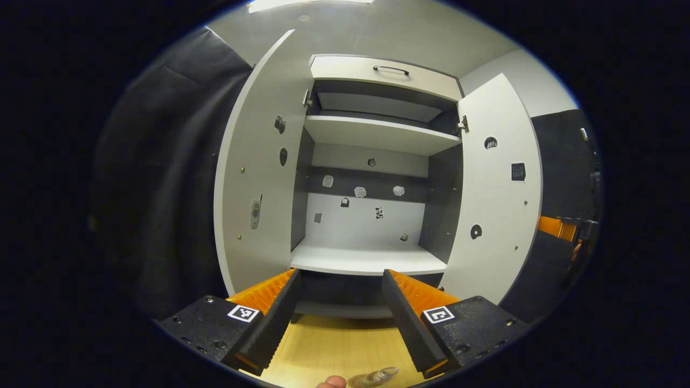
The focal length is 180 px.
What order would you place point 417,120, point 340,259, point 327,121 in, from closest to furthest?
point 327,121 < point 340,259 < point 417,120

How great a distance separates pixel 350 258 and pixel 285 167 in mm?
355

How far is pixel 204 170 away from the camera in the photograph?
512 mm

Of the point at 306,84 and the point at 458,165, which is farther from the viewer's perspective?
the point at 458,165

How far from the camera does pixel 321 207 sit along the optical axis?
2.226 ft

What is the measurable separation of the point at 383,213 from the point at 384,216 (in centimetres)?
1.5

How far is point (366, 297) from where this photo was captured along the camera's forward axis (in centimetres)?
48.8

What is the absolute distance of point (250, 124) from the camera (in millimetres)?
179

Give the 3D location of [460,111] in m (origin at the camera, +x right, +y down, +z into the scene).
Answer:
(0.365, -0.306, 0.385)

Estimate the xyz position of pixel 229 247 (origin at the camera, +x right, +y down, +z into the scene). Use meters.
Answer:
(-0.136, 0.068, 0.165)

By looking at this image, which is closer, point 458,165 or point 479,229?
point 479,229

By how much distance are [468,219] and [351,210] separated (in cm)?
43.0

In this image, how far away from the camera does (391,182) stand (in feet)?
2.183

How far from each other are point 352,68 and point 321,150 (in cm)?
38.3

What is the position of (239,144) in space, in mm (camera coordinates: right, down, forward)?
(-124, -70, 168)

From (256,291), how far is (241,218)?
0.131m

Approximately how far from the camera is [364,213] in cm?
67.5

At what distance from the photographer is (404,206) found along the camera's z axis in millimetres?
668

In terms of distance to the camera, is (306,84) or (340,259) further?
(340,259)

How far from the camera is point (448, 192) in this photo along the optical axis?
1.618 ft

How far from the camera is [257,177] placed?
227mm

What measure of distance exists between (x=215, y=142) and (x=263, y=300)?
2.487 feet

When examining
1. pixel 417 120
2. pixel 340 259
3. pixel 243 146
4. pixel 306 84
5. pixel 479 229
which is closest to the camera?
pixel 243 146
